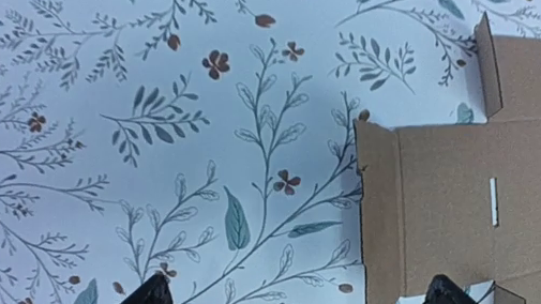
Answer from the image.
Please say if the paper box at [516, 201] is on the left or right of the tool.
right
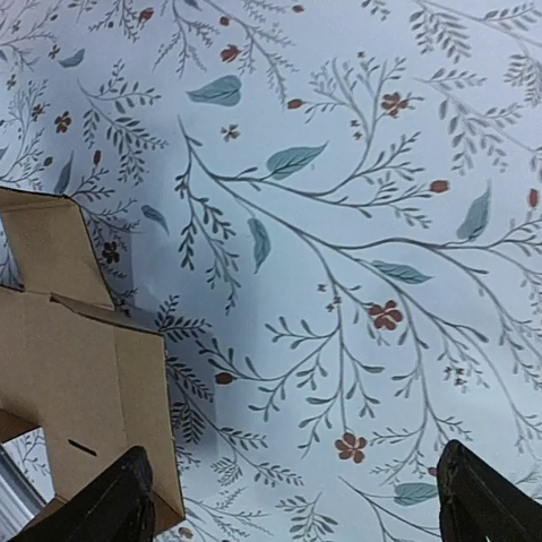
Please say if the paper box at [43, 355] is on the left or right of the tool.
left
